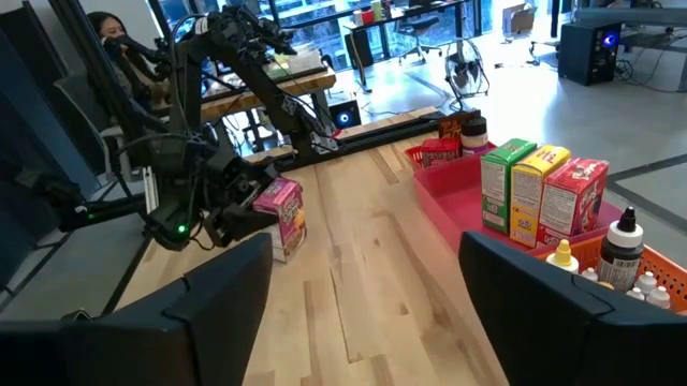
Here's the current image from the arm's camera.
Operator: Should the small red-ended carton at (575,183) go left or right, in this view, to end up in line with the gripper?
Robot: left
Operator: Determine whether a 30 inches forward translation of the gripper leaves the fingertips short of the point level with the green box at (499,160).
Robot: no
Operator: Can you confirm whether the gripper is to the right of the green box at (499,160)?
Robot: no
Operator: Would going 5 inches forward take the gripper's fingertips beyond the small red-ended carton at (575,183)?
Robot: no
